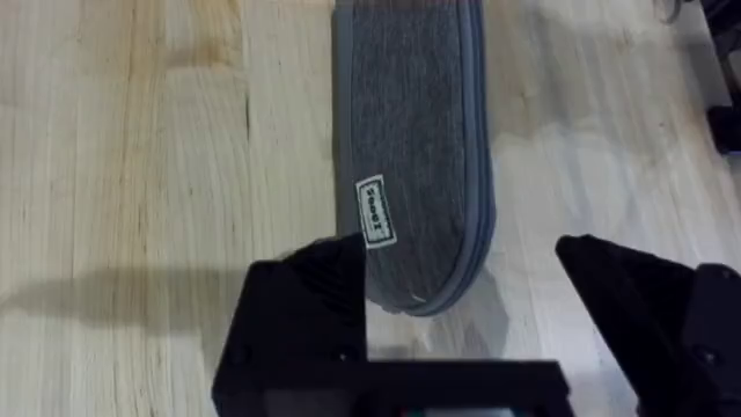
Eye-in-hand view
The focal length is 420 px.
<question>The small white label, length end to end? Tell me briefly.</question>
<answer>Probably 3.8 cm.</answer>
